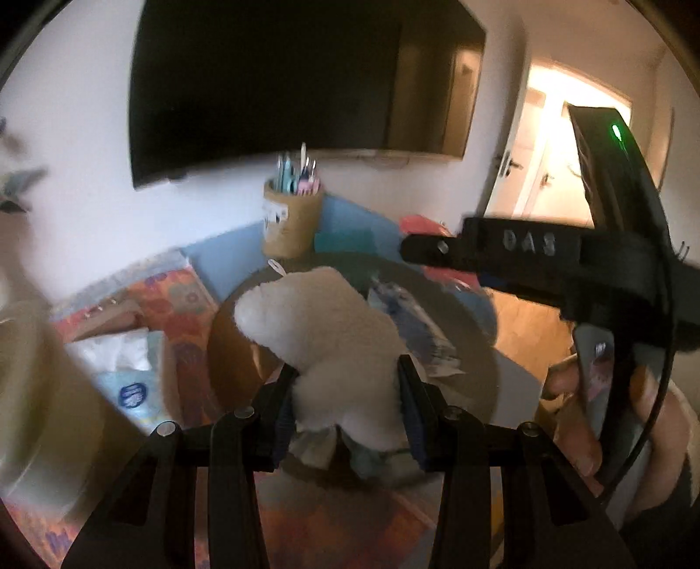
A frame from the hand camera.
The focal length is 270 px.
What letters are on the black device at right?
White letters reading DAS
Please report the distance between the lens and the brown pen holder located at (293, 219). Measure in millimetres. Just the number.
377
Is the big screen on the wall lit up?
No, the screen is dark.
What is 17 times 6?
17 times 6 is 102.
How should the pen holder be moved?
Grip it around the sides and keep it upright so the pens don't spill out.
